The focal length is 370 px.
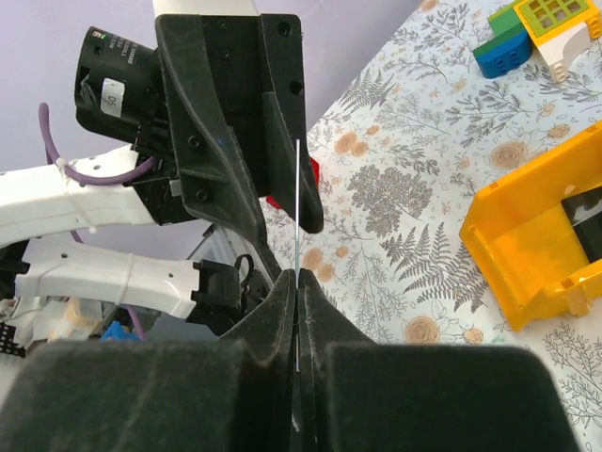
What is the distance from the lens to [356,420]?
0.098 ft

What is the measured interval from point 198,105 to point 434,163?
1.348 feet

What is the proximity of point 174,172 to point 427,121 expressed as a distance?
40.1cm

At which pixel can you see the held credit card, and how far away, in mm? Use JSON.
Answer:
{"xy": [298, 207], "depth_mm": 166}

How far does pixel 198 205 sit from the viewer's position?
0.203m

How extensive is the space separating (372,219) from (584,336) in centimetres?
28.4

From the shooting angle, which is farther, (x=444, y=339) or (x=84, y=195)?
(x=444, y=339)

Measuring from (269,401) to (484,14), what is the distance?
0.694 m

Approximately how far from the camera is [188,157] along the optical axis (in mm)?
196

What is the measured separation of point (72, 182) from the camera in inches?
12.64

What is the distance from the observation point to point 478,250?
0.376m

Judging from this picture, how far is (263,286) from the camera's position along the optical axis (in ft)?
2.052

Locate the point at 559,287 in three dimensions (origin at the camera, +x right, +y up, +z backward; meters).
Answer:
(0.198, -0.045, -0.281)

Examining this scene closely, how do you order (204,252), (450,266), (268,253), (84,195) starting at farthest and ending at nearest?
(204,252) → (268,253) → (450,266) → (84,195)

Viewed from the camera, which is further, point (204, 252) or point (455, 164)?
point (204, 252)

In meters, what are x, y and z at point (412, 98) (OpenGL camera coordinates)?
(0.179, 0.212, -0.594)

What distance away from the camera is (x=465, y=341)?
0.384 metres

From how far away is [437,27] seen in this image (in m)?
0.628
